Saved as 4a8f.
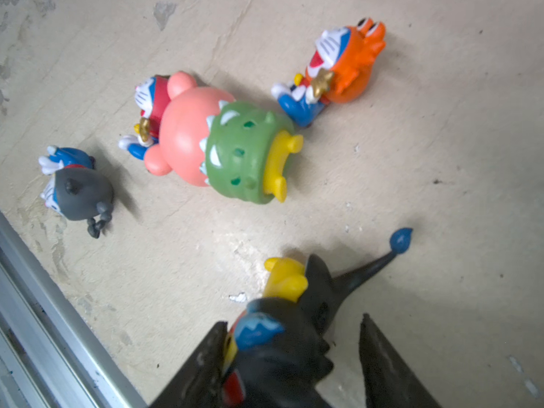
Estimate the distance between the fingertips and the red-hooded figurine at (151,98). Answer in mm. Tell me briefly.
120 millimetres in a straight line.

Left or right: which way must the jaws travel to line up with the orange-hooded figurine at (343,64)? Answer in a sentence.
The answer is right.

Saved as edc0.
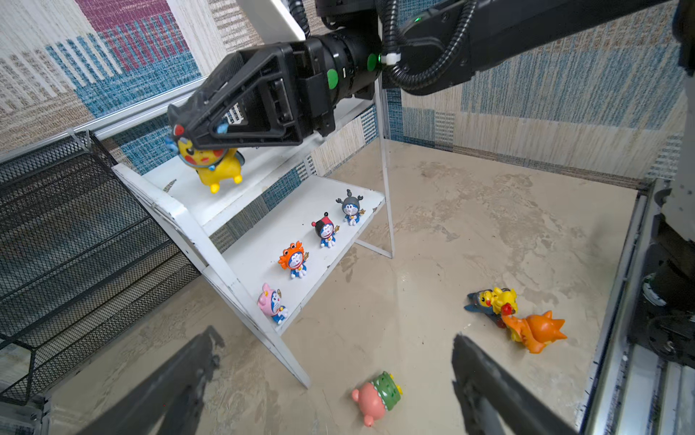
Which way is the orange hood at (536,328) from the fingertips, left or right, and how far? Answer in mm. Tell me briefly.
Estimate: 300 millimetres right.

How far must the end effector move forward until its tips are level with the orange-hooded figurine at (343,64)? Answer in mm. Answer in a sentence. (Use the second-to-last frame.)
I'd say 47 millimetres.

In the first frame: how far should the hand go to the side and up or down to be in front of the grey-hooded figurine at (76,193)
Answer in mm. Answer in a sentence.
Adjust 113 millimetres left and 31 millimetres up.

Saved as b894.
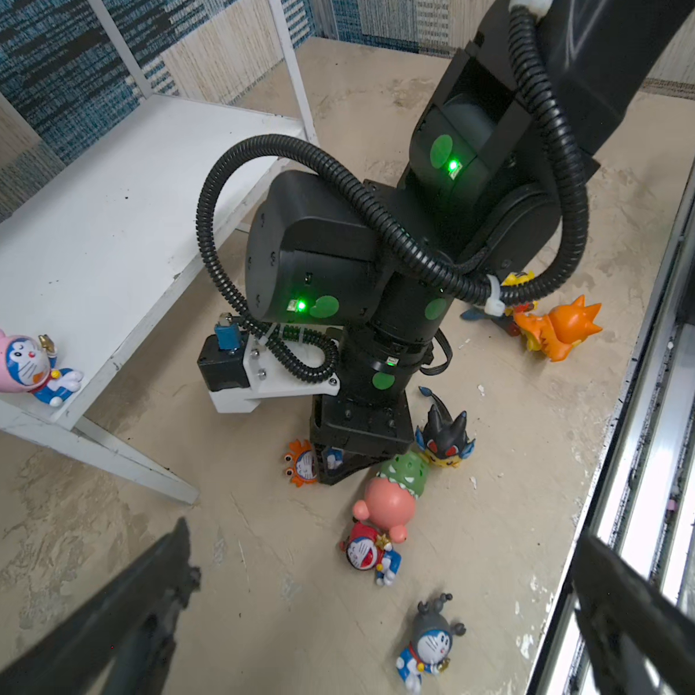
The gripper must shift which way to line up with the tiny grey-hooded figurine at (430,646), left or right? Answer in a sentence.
For the tiny grey-hooded figurine at (430,646), it's right.

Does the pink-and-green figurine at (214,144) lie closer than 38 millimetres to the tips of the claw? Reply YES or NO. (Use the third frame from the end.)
NO

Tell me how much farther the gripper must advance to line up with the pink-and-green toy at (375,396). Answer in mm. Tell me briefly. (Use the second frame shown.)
About 132 millimetres along the axis.

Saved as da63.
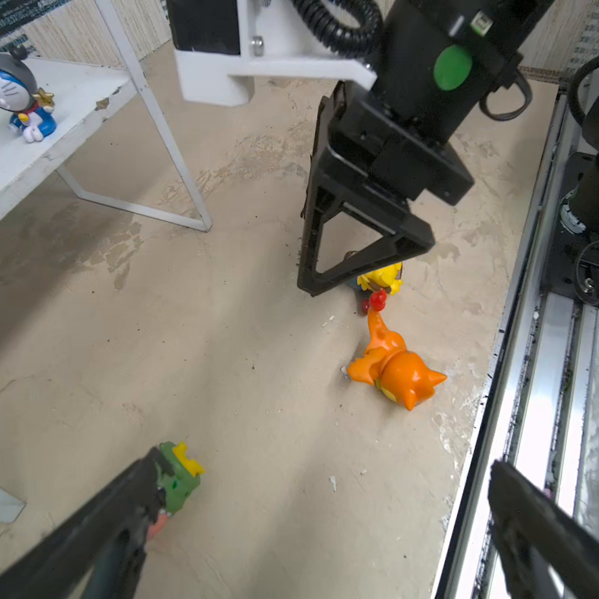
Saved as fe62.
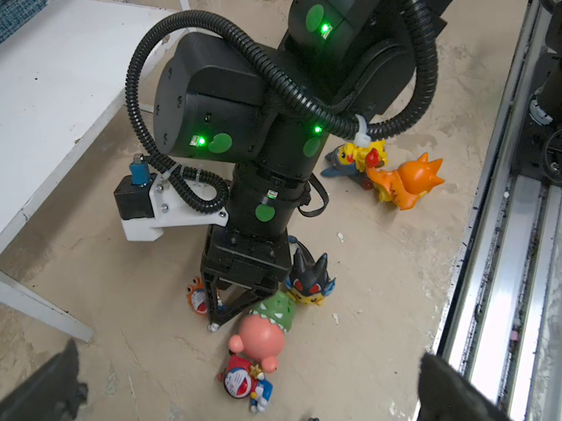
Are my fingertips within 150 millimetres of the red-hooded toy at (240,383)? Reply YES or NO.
NO

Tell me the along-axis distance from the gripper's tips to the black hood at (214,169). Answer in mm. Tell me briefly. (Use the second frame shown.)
135 millimetres or so.

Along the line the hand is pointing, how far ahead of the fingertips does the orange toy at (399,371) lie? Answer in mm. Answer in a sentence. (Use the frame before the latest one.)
That'd be 138 millimetres.

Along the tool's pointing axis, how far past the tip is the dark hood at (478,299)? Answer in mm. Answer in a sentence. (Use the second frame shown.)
That'd be 241 millimetres.

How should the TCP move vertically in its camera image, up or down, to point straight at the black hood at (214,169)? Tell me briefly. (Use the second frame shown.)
Up, in the camera frame.

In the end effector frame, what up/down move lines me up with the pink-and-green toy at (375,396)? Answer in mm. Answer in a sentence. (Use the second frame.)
You need 281 millimetres down.

